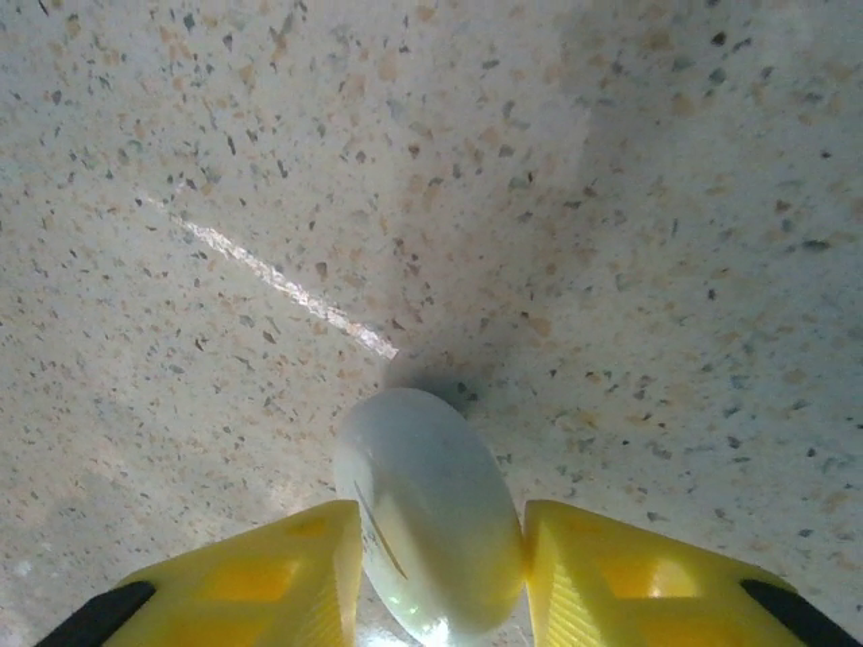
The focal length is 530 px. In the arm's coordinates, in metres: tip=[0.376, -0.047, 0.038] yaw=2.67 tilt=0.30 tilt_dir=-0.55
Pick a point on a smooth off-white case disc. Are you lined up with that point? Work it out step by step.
Smooth off-white case disc: at (429, 527)
Spot straight below the gripper: (441, 524)
Gap right in the picture ≈ -0.001 m
Gap up in the picture ≈ 0.004 m
Picture right, in the arm's axes = (cos(yaw), sin(yaw)) = (cos(2.67), sin(2.67)) = (-0.891, 0.454)
Picture up, in the arm's axes = (-sin(yaw), cos(yaw)) = (-0.454, -0.891)
Move = gap right × picture right + gap up × picture up = -0.001 × (-0.891, 0.454) + 0.004 × (-0.454, -0.891) = (-0.001, -0.004) m
Goal = tip + move = (0.376, -0.047) + (-0.001, -0.004) = (0.375, -0.051) m
Length of the move = √((-0.001)² + (-0.004)²) = 0.004 m
Lined up (within 0.02 m)? 0.004 < 0.02, so yes
